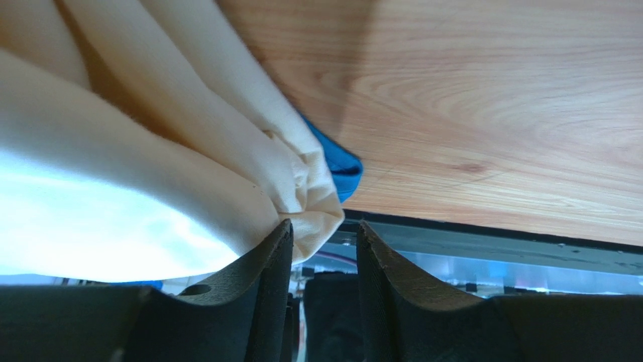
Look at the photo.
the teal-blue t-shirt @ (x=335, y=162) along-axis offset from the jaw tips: 0.040m
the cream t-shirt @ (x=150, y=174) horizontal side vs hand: left
